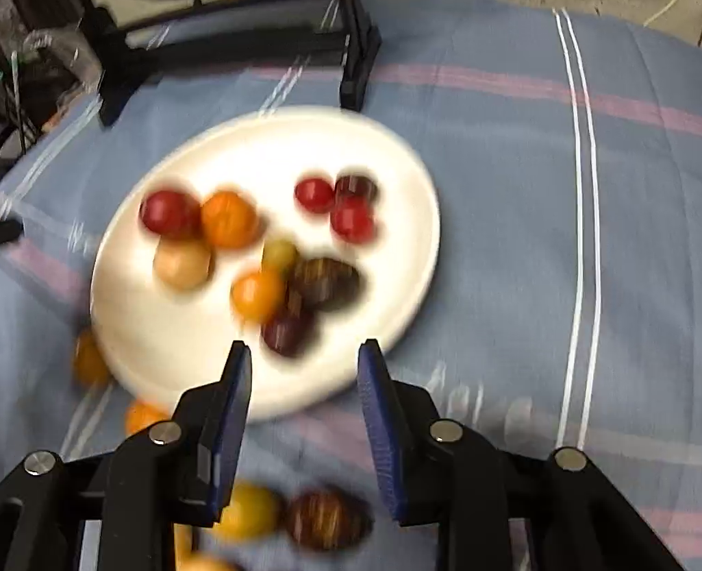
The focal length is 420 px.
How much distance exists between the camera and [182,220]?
0.258 metres

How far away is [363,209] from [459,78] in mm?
197

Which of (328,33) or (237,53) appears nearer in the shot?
(328,33)

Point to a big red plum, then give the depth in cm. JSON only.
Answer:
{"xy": [169, 212], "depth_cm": 25.1}

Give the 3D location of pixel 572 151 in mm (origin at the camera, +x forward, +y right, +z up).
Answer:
(288, 178, 100)

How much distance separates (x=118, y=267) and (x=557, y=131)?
372 millimetres

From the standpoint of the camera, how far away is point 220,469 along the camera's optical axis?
0.242 feet

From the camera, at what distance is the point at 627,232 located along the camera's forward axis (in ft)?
0.807

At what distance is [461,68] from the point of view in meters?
0.366

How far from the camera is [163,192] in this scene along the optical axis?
0.828 feet

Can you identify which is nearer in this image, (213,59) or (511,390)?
(511,390)

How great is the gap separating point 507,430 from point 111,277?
0.293m

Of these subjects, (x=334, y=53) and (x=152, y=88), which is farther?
(x=152, y=88)

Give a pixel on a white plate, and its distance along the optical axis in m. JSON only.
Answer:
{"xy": [400, 224], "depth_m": 0.277}

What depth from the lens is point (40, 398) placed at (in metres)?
0.264

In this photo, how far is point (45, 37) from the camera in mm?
785

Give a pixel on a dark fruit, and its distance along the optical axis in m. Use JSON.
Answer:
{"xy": [329, 520], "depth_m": 0.189}

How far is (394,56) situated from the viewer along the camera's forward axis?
0.405 m

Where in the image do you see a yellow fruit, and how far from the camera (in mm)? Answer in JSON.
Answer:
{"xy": [248, 512], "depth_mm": 185}

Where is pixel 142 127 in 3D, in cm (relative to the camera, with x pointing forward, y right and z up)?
(42.4, -24.2, 18.3)

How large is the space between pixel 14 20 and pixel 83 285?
1.566 m
